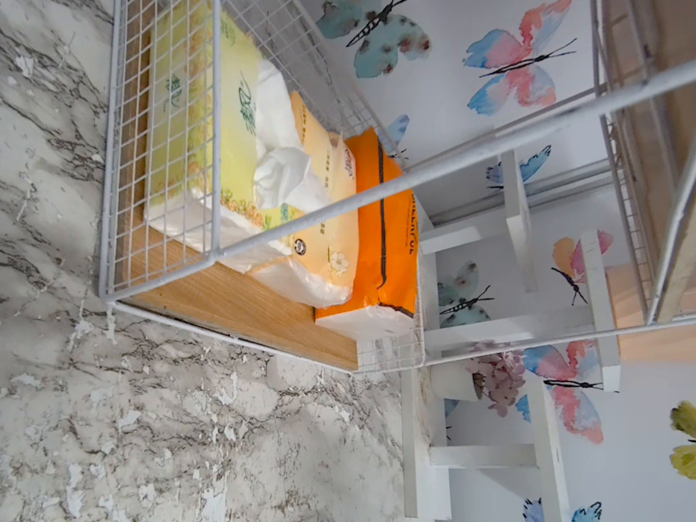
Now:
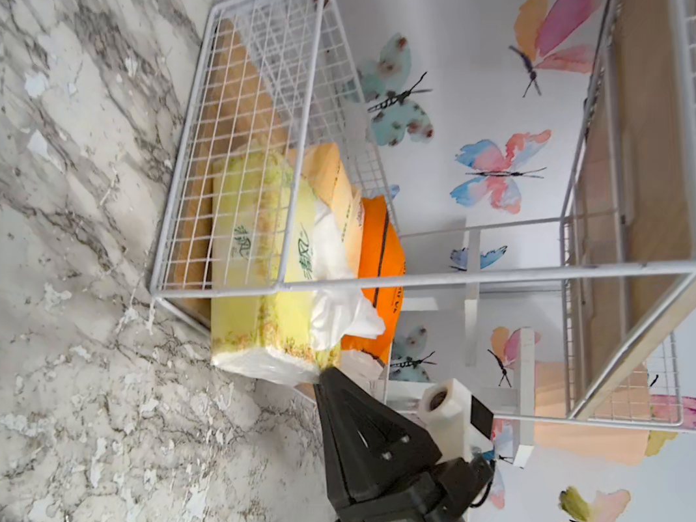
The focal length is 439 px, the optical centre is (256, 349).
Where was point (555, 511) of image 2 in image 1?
[670, 433]
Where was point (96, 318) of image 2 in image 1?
[38, 341]
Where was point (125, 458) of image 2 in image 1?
[109, 479]
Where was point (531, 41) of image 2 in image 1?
out of view
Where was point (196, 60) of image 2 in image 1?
[109, 39]
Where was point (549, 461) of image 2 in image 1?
[647, 378]
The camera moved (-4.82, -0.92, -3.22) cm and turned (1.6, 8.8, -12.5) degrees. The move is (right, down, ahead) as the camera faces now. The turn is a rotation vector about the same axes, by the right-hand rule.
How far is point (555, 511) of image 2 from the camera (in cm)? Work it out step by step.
In image 1: (670, 433)
Lens distortion: small, but non-square pixels can throw off triangulation
Estimated depth ≈ 65.6 cm
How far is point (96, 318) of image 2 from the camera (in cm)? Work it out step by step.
In image 1: (38, 341)
Lens distortion: small
With the camera's turn undone = (38, 341) rotated by (-1.6, -8.8, 12.5) degrees = (-46, 294)
Shift in x = -46 − 96 = -142 px
Pixels from centre = -46 − 256 = -302 px
Depth = (focal length × move right − pixels from centre × move ahead) / shift = (439 × (-4.82) − (-302) × (-3.22)) / (-142) = (-2115.98 − 972.44) / (-142) = -3088.42 / (-142) = 21.7 cm
